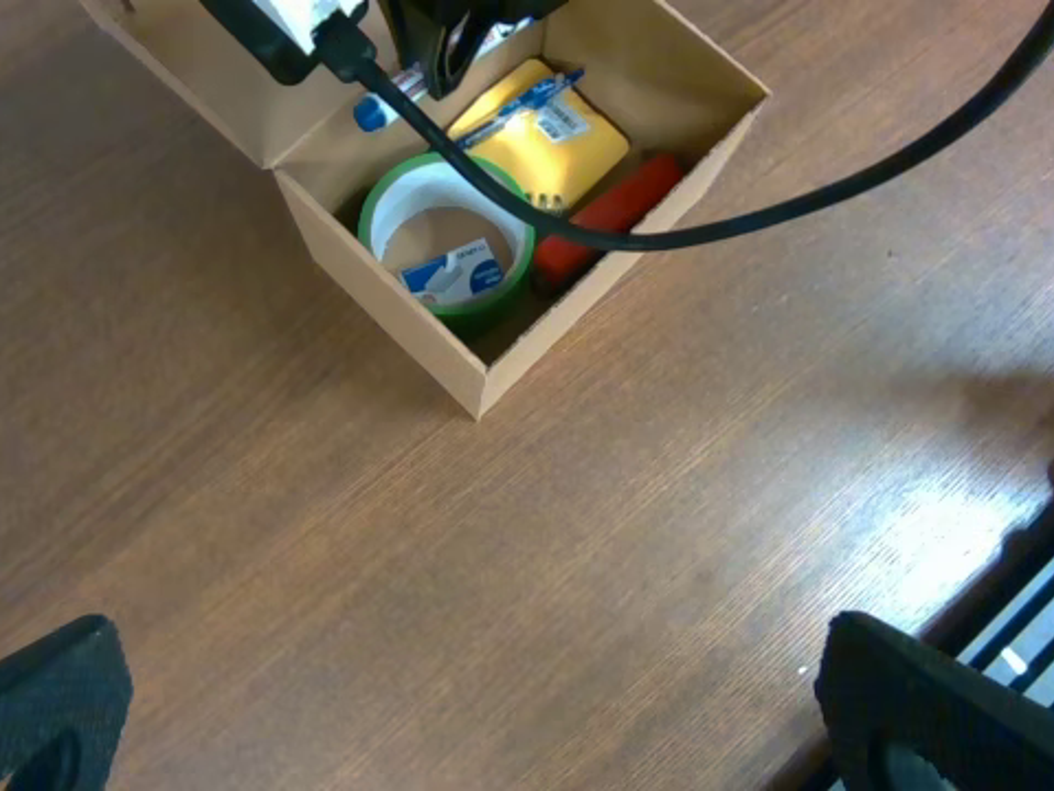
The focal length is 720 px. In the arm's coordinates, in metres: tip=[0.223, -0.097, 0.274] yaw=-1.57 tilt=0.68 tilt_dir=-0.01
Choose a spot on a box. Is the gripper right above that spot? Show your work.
Box: at (664, 84)
Spot straight below the gripper: (472, 582)
Gap right in the image ≈ 0.097 m
Gap up in the image ≈ 0.254 m
Image right, in the arm's axes = (cos(yaw), sin(yaw)) = (cos(-1.57), sin(-1.57)) = (0.001, -1.000)
Image up, in the arm's axes = (-sin(yaw), cos(yaw)) = (1.000, 0.001)
Move = gap right * image right + gap up * image up = 0.097 * (0.001, -1.000) + 0.254 * (1.000, 0.001) = (0.254, -0.097) m
New position = tip + move = (0.223, -0.097) + (0.254, -0.097) = (0.477, -0.194) m
Distance to move = sqrt(0.254^2 + (-0.097)^2) = 0.272 m
Lined up (within 0.02 m)? 0.272 >= 0.02, so no
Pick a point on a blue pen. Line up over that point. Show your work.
Blue pen: at (552, 86)
Spot straight below the gripper: (472, 582)
Gap right in the image ≈ 0.042 m
Gap up in the image ≈ 0.274 m
Image right, in the arm's axes = (cos(yaw), sin(yaw)) = (cos(-1.57), sin(-1.57)) = (0.001, -1.000)
Image up, in the arm's axes = (-sin(yaw), cos(yaw)) = (1.000, 0.001)
Move = gap right * image right + gap up * image up = 0.042 * (0.001, -1.000) + 0.274 * (1.000, 0.001) = (0.274, -0.042) m
New position = tip + move = (0.223, -0.097) + (0.274, -0.042) = (0.497, -0.139) m
Distance to move = sqrt(0.274^2 + (-0.042)^2) = 0.277 m
Already lined up (within 0.02 m)? 0.277 >= 0.02, so no
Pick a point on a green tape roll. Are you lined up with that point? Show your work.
Green tape roll: at (420, 187)
Spot straight below the gripper: (472, 582)
Gap right in the image ≈ -0.030 m
Gap up in the image ≈ 0.208 m
Image right, in the arm's axes = (cos(yaw), sin(yaw)) = (cos(-1.57), sin(-1.57)) = (0.001, -1.000)
Image up, in the arm's axes = (-sin(yaw), cos(yaw)) = (1.000, 0.001)
Move = gap right * image right + gap up * image up = -0.030 * (0.001, -1.000) + 0.208 * (1.000, 0.001) = (0.208, 0.030) m
New position = tip + move = (0.223, -0.097) + (0.208, 0.030) = (0.431, -0.067) m
Distance to move = sqrt(0.208^2 + 0.030^2) = 0.210 m
Lined up (within 0.02 m)? 0.210 >= 0.02, so no
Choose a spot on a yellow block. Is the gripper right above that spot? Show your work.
Yellow block: at (556, 146)
Spot straight below the gripper: (472, 582)
Gap right in the image ≈ 0.045 m
Gap up in the image ≈ 0.242 m
Image right, in the arm's axes = (cos(yaw), sin(yaw)) = (cos(-1.57), sin(-1.57)) = (0.001, -1.000)
Image up, in the arm's axes = (-sin(yaw), cos(yaw)) = (1.000, 0.001)
Move = gap right * image right + gap up * image up = 0.045 * (0.001, -1.000) + 0.242 * (1.000, 0.001) = (0.242, -0.045) m
New position = tip + move = (0.223, -0.097) + (0.242, -0.045) = (0.465, -0.142) m
Distance to move = sqrt(0.242^2 + (-0.045)^2) = 0.246 m
Lined up (within 0.02 m)? 0.246 >= 0.02, so no
